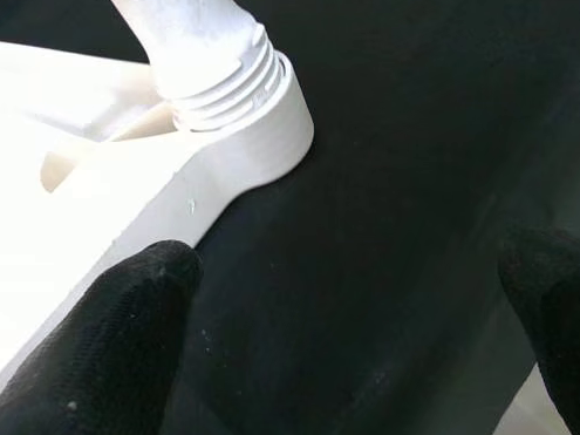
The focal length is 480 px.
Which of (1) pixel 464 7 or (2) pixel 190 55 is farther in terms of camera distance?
(1) pixel 464 7

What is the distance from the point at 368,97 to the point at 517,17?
95 mm

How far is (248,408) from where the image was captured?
182 millimetres

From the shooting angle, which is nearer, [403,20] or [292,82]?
[292,82]

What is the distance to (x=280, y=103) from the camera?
8.19 inches

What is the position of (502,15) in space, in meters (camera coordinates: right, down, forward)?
(0.118, -0.112, 0.257)

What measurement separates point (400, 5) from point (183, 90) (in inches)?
6.86

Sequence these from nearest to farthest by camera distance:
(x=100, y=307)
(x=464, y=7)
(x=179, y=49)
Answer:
(x=100, y=307)
(x=179, y=49)
(x=464, y=7)

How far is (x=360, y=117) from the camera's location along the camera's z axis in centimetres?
24.6

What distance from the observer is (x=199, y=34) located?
0.605 ft

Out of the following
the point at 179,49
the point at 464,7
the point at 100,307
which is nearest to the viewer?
the point at 100,307

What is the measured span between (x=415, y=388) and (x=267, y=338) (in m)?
0.059

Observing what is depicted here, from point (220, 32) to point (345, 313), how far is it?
12.0cm

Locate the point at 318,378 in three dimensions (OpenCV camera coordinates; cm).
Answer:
(1.0, 5.9, 18.0)

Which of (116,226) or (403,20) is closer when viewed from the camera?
(116,226)

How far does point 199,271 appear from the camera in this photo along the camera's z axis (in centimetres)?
10.3

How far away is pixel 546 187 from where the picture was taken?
0.670 ft

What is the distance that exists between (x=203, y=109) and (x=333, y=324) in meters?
0.098

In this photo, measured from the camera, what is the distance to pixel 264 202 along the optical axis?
232 millimetres

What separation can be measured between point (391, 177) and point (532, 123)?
0.068m

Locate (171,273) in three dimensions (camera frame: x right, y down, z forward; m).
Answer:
(-0.021, 0.010, 0.088)

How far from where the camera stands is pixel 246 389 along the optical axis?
0.185 meters

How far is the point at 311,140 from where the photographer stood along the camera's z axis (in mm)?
237
